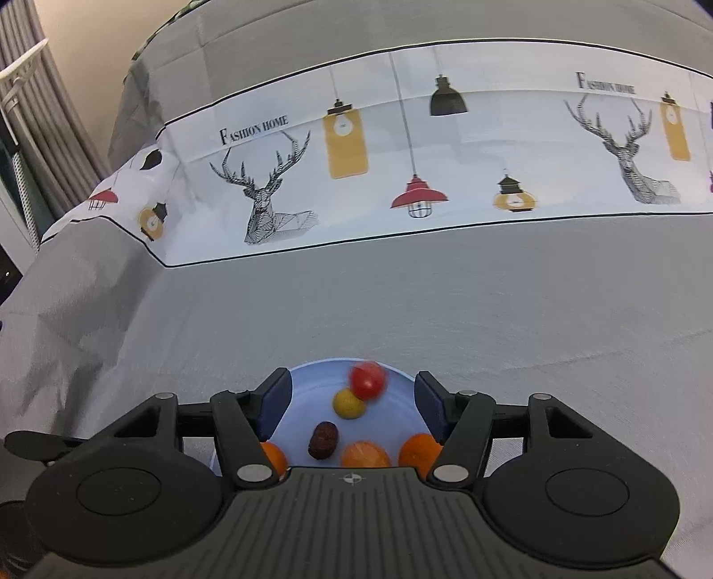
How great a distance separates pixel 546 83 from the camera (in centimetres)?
37.5

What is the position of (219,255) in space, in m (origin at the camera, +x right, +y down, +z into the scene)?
(-0.211, -0.068, 0.505)

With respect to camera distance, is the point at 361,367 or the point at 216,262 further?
the point at 216,262

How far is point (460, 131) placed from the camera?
435mm

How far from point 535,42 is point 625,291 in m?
0.40

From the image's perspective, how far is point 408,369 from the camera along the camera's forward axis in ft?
0.96

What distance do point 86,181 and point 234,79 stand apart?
67.4 cm

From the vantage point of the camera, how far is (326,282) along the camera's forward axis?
401 millimetres

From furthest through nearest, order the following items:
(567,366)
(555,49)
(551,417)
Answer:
(555,49)
(567,366)
(551,417)

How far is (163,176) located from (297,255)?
0.34 metres

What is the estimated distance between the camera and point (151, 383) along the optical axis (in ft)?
1.17

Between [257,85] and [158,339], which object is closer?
[158,339]

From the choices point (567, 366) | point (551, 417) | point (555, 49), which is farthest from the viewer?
point (555, 49)

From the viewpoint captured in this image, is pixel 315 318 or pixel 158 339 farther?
pixel 158 339

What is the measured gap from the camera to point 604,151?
37.9cm

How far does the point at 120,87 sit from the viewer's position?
2.027 ft

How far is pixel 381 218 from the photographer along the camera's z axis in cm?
45.7

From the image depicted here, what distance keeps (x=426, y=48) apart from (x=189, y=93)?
419mm

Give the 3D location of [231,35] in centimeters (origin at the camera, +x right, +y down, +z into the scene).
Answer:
(-20.9, -45.8, 42.1)

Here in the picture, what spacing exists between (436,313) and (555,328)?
0.12 meters

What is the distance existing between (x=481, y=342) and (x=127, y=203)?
1.844ft

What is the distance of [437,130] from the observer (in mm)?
443

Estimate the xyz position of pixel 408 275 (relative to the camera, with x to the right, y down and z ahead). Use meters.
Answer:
(0.064, -0.025, 0.374)
